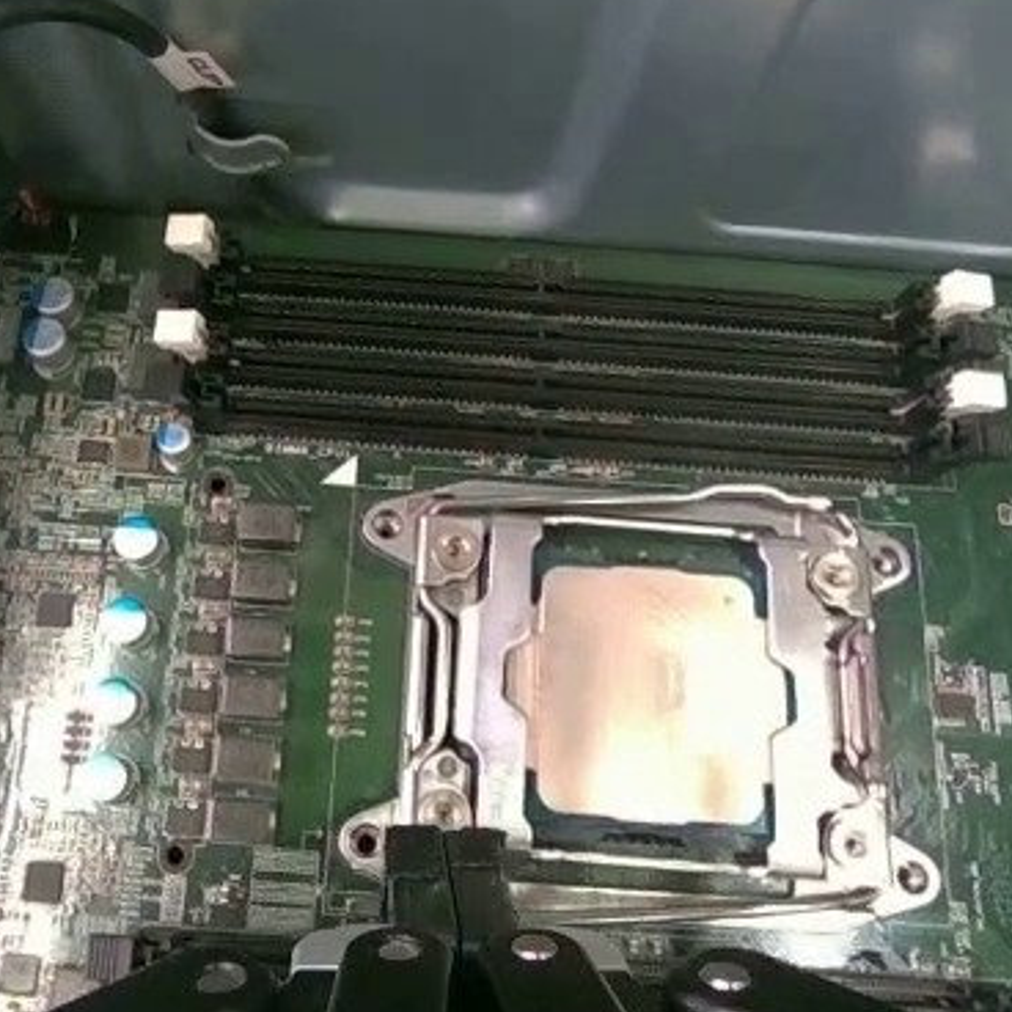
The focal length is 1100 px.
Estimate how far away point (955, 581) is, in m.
0.204
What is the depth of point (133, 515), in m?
0.202
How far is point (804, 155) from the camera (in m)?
0.195
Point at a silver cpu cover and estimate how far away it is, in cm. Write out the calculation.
Location: (644, 699)
Edge pixels: (636, 904), (662, 492)
Span in pixels = sqrt((662 - 636)^2 + (904 - 492)^2) = 413 px
Real span ≈ 7.3 cm
Depth = focal length * real span / span in pixels = 1100 * 7.3 / 413 = 19.4 cm
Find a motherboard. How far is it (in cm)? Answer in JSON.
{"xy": [809, 598], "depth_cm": 19.5}
